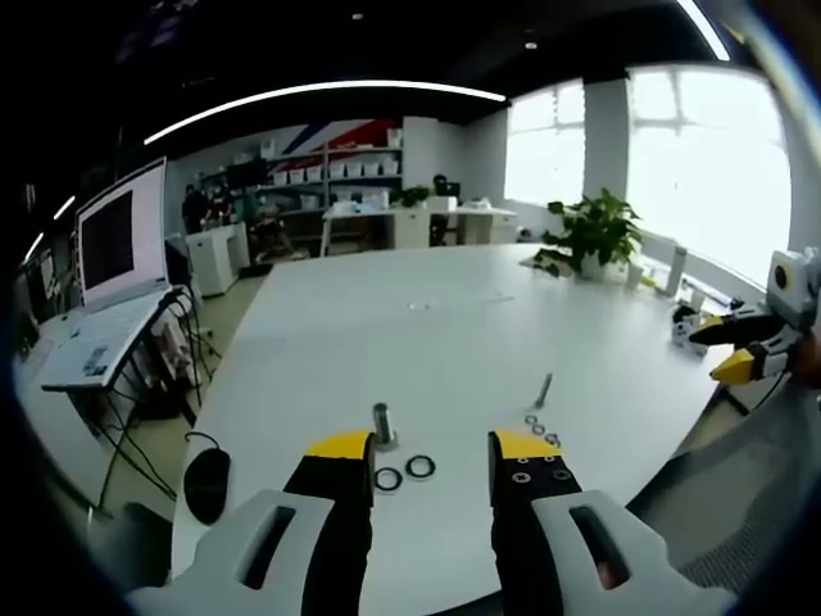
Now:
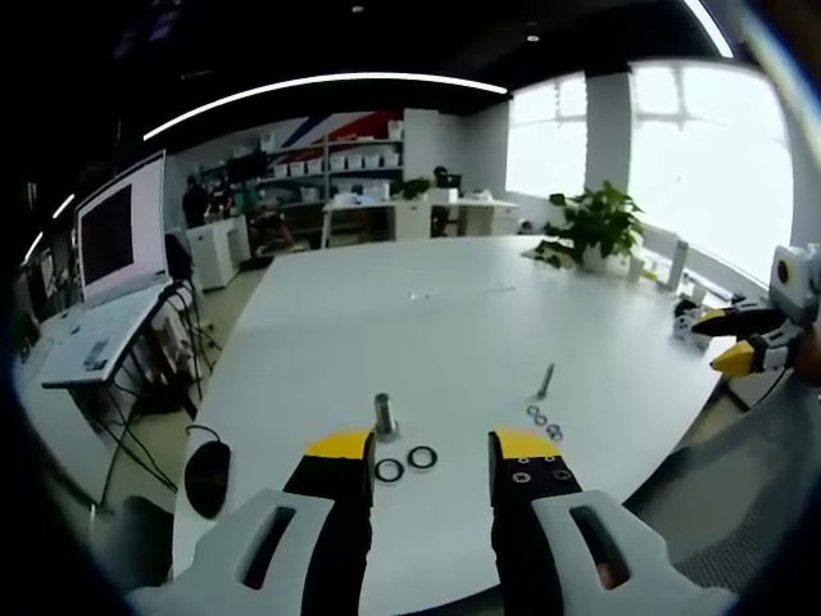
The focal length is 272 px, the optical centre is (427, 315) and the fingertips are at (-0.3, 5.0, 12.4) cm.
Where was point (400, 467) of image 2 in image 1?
[398, 476]
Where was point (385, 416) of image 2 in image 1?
[383, 426]
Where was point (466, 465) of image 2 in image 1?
[464, 473]
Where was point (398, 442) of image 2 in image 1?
[396, 451]
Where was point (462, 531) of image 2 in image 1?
[460, 538]
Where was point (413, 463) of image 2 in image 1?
[411, 473]
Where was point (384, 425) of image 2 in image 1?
[382, 435]
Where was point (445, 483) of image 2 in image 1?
[444, 490]
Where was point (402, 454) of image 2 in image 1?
[400, 464]
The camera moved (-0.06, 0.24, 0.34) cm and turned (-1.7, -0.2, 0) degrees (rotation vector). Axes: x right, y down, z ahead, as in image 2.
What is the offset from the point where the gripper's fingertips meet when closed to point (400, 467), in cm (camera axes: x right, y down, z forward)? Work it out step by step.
Match in image 1: (398, 476)
Lens distortion: too large to triangulate
Estimated depth ≈ 27.6 cm
Right of the camera ≈ -3.1 cm
Down from the camera ≈ 17.4 cm
From the fingertips = (right, down, depth) - fingertips = (-3.1, 17.4, 27.6) - (-0.3, 5.0, 12.4) = (-2.8, 12.4, 15.2) cm
Would the fingertips close on that exact spot? no
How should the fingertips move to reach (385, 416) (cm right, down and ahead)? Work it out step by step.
Match in image 1: (383, 426)
Lens distortion: small
Corrected for the turn = (383, 426) rotated by (1.7, 0.2, 0) degrees = (384, 417)
Disparity in x = 384 - 385 = -1 px, too small to triangulate
Estimated depth ≈ 29.6 cm
Right of the camera ≈ -4.8 cm
Down from the camera ≈ 11.7 cm
From the fingertips = (right, down, depth) - fingertips = (-4.8, 11.7, 29.6) - (-0.3, 5.0, 12.4) = (-4.5, 6.7, 17.2) cm
Would the fingertips close on that exact spot? no
